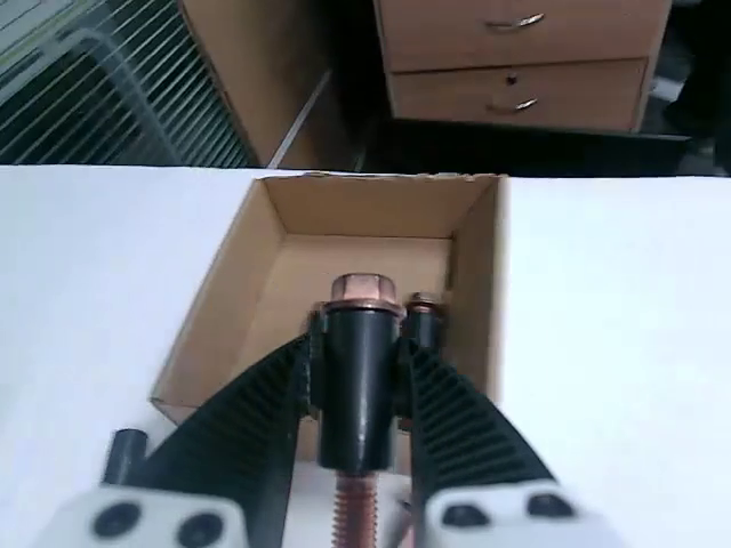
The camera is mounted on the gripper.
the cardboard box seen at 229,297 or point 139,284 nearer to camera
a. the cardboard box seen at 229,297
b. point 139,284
a. the cardboard box seen at 229,297
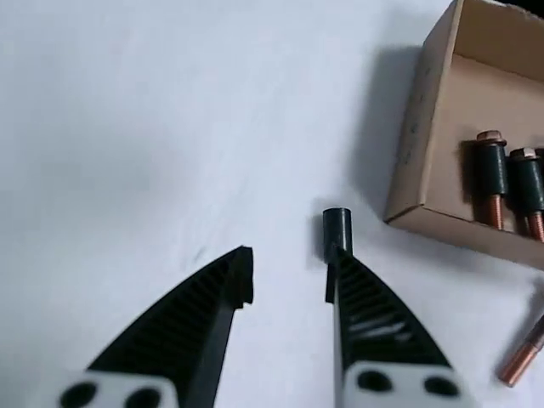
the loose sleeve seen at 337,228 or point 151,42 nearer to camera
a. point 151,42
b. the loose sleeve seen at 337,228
b. the loose sleeve seen at 337,228
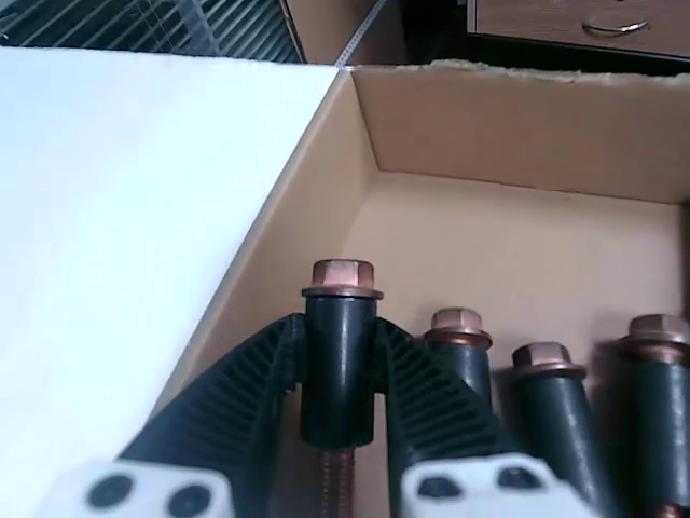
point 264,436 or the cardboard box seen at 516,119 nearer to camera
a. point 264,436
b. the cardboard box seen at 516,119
a. point 264,436
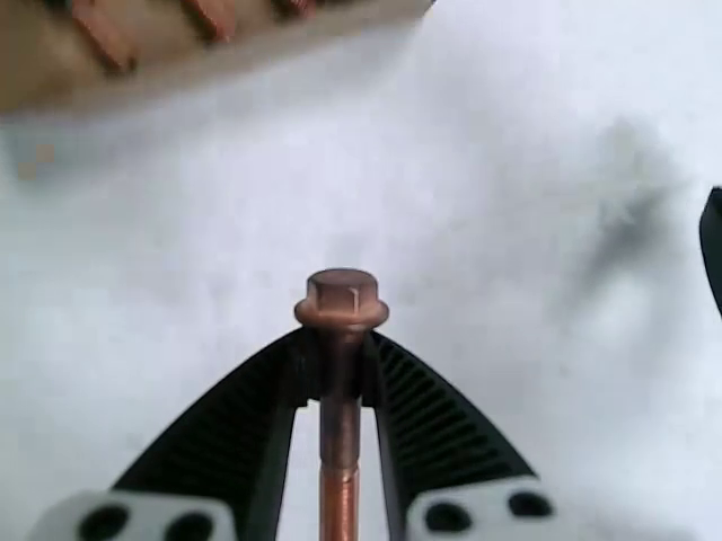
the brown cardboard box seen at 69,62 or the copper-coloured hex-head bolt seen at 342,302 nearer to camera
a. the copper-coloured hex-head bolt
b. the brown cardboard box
a. the copper-coloured hex-head bolt
